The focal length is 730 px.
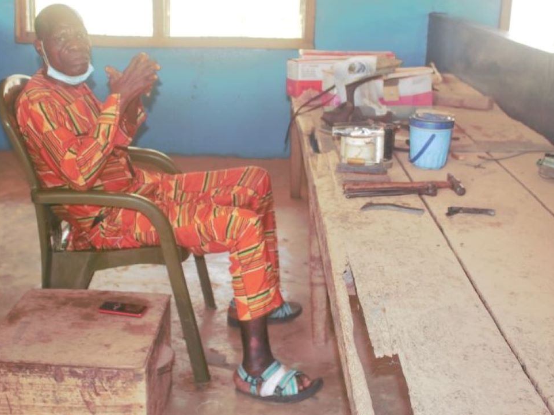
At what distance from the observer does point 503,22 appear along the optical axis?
15.2 feet

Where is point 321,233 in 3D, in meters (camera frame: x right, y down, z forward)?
(0.10, 0.06, 1.69)

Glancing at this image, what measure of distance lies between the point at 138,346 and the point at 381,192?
0.71 m

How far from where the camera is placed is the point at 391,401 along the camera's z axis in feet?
7.29

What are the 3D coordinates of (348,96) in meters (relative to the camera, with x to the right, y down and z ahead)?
(0.26, -0.41, 2.70)

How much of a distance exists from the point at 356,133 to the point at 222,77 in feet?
9.74

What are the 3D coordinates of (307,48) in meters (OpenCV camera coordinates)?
(0.20, -1.02, 4.71)

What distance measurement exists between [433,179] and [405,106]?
85 centimetres

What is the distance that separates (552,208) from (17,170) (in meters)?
3.72

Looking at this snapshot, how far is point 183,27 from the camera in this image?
4827 millimetres

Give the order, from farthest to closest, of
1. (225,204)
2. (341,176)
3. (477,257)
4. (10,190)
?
(10,190), (225,204), (341,176), (477,257)

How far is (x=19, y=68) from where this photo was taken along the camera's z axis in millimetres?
4856

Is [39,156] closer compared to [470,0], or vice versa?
[39,156]

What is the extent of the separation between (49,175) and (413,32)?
125 inches

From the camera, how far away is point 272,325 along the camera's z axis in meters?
2.71

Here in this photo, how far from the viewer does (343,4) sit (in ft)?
15.4

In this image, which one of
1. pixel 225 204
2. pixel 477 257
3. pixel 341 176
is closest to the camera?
pixel 477 257

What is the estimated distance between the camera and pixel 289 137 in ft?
15.5

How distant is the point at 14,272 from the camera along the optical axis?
10.3ft

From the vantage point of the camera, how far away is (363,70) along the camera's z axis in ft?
9.17

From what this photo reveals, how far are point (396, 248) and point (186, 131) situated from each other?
11.9 ft

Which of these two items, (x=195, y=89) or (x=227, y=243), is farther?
(x=195, y=89)
